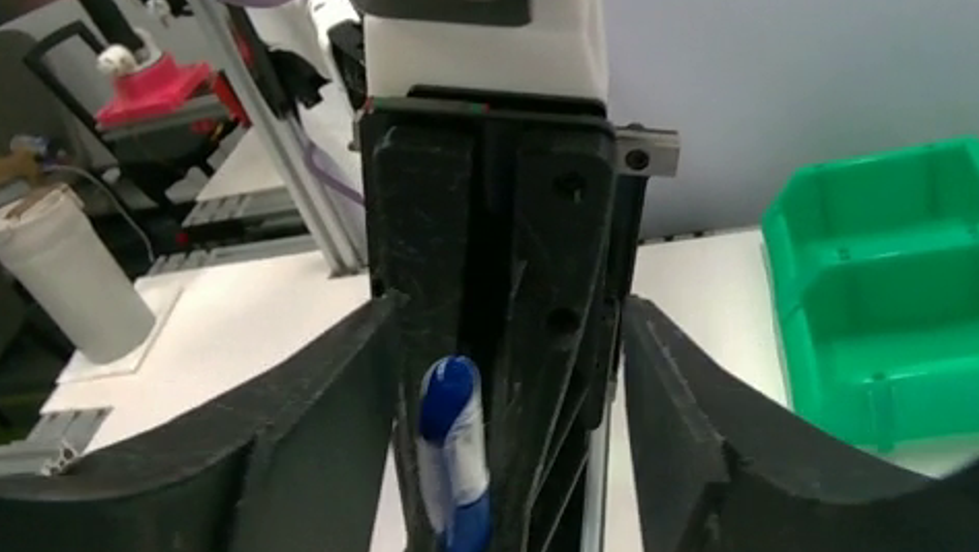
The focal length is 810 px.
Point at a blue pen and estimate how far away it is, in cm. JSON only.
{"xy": [451, 424], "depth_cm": 13.7}
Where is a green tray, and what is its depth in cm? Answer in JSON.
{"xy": [942, 311], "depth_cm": 59.8}
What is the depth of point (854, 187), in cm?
68.3
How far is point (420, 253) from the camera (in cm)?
18.6
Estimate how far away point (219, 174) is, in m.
1.152
